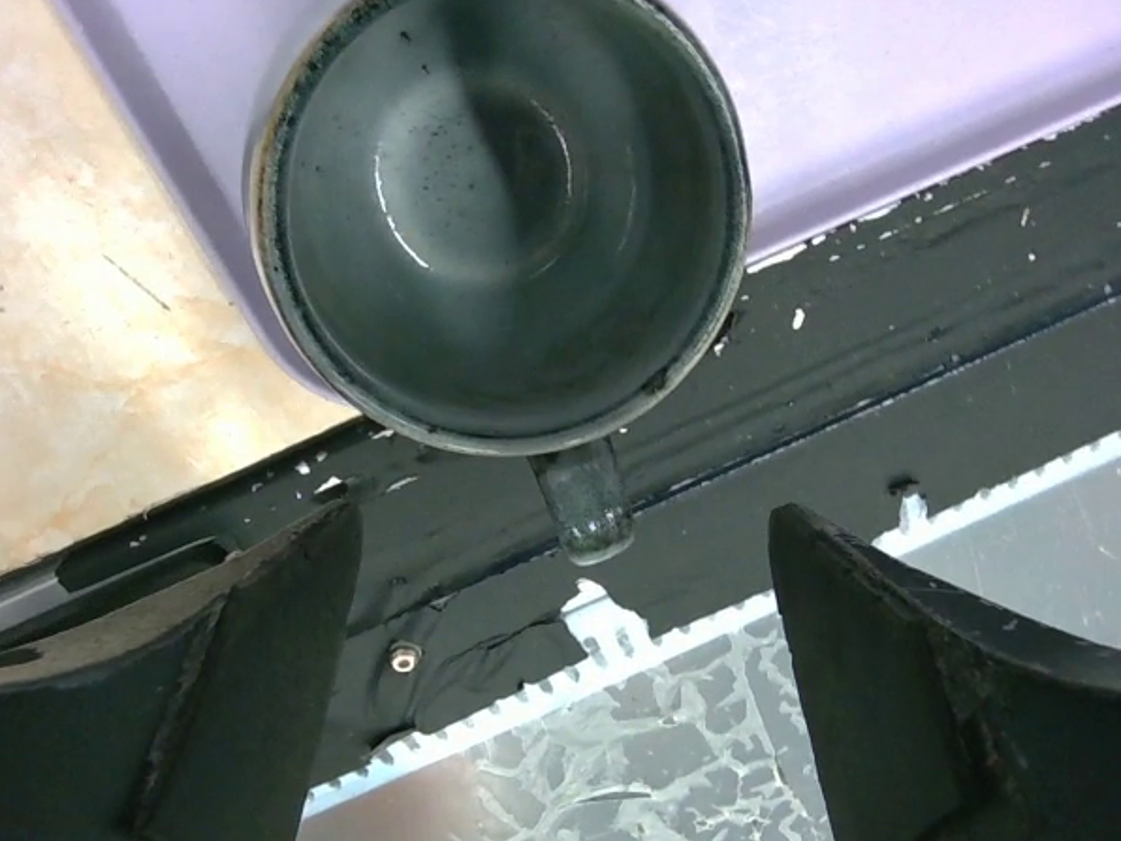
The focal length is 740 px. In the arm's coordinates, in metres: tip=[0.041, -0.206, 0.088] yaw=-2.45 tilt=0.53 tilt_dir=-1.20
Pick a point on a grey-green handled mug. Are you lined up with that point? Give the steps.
Grey-green handled mug: pixel (505, 198)
Spot straight below the gripper: (565, 519)
Error right in the picture ≈ -0.003 m
Error up in the picture ≈ 0.059 m
Picture right, in the arm's axes = (cos(yaw), sin(yaw)) = (cos(-2.45), sin(-2.45)) = (-0.770, -0.638)
Picture up, in the arm's axes = (-sin(yaw), cos(yaw)) = (0.638, -0.770)
Move = error right · picture right + error up · picture up = -0.003 · (-0.770, -0.638) + 0.059 · (0.638, -0.770) = (0.040, -0.044) m
Target = tip + move = (0.041, -0.206) + (0.040, -0.044) = (0.081, -0.250) m
Length of the move = √(0.040² + (-0.044)²) = 0.059 m
Lined up (within 0.02 m)? 0.059 ≥ 0.02, so no
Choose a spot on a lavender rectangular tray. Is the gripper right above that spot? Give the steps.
Lavender rectangular tray: pixel (928, 68)
Spot straight below the gripper: (565, 519)
Error right in the picture ≈ 0.116 m
Error up in the picture ≈ 0.091 m
Picture right, in the arm's axes = (cos(yaw), sin(yaw)) = (cos(-2.45), sin(-2.45)) = (-0.770, -0.638)
Picture up, in the arm's axes = (-sin(yaw), cos(yaw)) = (0.638, -0.770)
Move = error right · picture right + error up · picture up = 0.116 · (-0.770, -0.638) + 0.091 · (0.638, -0.770) = (-0.031, -0.144) m
Target = tip + move = (0.041, -0.206) + (-0.031, -0.144) = (0.010, -0.350) m
Length of the move = √((-0.031)² + (-0.144)²) = 0.147 m
Lined up (within 0.02 m)? 0.147 ≥ 0.02, so no
